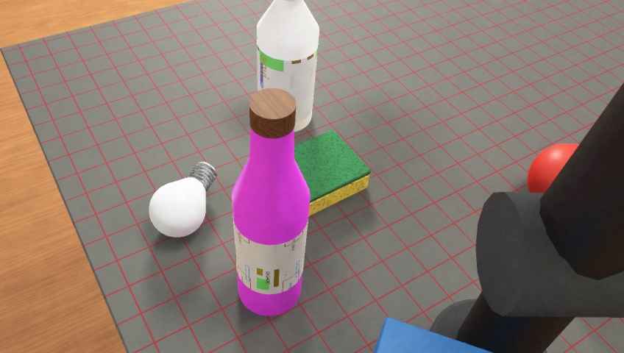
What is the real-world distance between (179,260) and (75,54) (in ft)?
1.22

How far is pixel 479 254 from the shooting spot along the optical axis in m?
0.37

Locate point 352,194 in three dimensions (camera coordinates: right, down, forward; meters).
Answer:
(0.044, 0.020, 0.600)

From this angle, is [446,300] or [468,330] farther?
[446,300]

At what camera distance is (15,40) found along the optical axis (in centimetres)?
177.9

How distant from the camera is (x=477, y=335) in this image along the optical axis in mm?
410

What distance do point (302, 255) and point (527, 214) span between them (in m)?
0.20

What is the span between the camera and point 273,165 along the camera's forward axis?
1.212ft

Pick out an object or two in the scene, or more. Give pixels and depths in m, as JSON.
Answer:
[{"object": "bottle", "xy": [271, 209], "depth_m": 0.390}, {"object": "bulb", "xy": [182, 202], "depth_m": 0.517}]

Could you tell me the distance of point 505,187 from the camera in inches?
24.65

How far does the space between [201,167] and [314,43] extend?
7.03 inches

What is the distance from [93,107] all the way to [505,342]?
1.754 feet

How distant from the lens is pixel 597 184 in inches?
10.39

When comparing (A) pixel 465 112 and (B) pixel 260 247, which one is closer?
(B) pixel 260 247

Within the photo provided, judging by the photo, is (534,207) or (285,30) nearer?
(534,207)

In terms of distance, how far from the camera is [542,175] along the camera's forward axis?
56.9cm

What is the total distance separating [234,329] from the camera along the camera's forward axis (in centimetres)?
49.0

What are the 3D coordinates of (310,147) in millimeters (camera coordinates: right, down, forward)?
(-1, -32, 607)
